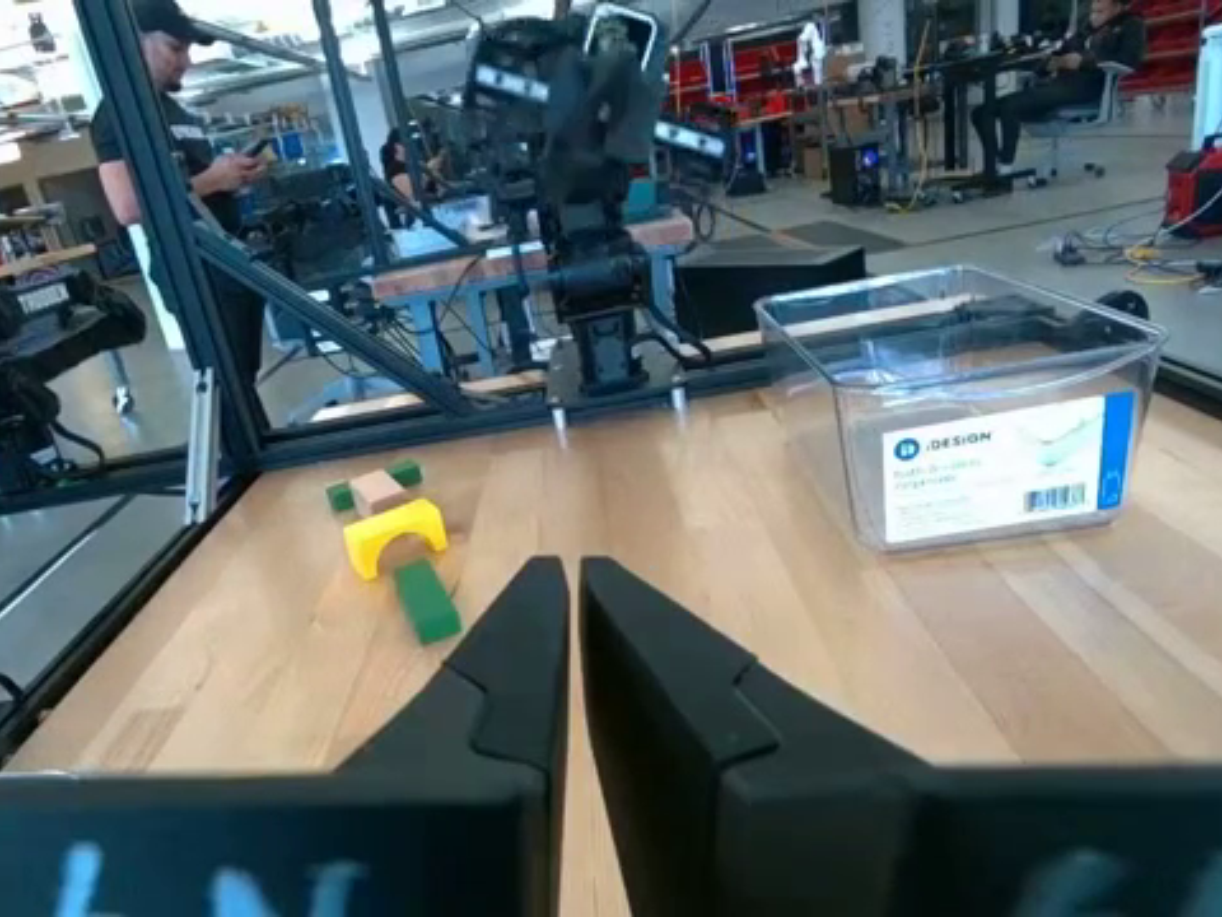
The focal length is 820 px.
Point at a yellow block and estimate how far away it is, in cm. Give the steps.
Pixel: (408, 520)
Edges: (349, 556), (442, 521)
Apparent size = sqrt((442 - 349)^2 + (556 - 521)^2) = 99 px
Physical size: about 6.4 cm
Distance from the camera = focal length * physical size / apparent size = 820 * 6.4 / 99 = 53.0 cm
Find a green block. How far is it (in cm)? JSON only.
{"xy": [431, 610], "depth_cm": 46.1}
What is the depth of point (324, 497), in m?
0.689
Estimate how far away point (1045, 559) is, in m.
0.403
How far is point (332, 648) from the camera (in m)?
0.462
